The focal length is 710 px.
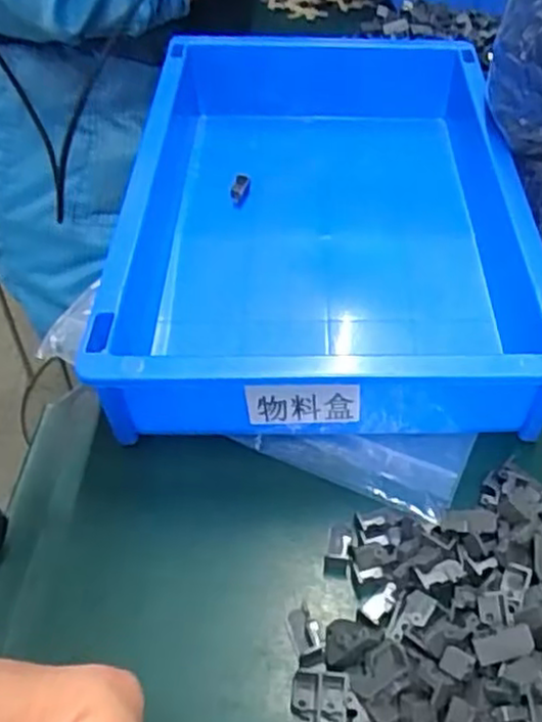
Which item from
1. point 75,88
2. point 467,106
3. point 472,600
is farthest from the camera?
point 75,88

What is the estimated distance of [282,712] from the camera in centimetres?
27.1

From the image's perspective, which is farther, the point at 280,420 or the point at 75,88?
the point at 75,88

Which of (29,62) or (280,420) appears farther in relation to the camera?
(29,62)

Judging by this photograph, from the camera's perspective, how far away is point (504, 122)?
37.8 cm

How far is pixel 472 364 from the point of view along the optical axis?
11.21 inches

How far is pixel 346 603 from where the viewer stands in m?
0.296

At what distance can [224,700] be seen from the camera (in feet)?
0.905

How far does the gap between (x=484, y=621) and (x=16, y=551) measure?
197mm

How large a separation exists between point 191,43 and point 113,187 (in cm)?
24.6

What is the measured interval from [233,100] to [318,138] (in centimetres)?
6.8

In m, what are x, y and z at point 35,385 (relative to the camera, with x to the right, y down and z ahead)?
(-0.421, 0.041, 1.337)

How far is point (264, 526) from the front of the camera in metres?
0.322

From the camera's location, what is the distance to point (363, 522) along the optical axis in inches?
12.34

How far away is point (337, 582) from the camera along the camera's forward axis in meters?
0.307

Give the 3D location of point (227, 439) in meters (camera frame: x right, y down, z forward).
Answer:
(-0.020, 0.037, 0.342)

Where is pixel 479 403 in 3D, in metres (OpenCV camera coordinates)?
(0.099, 0.020, 0.332)

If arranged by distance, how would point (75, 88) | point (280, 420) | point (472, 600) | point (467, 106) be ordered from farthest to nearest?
point (75, 88) → point (467, 106) → point (280, 420) → point (472, 600)

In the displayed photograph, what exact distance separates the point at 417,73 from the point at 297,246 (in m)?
0.172

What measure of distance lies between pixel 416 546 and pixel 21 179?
0.573 meters

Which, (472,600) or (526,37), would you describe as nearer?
(472,600)

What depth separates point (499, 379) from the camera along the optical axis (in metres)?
0.285

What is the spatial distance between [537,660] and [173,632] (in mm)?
141
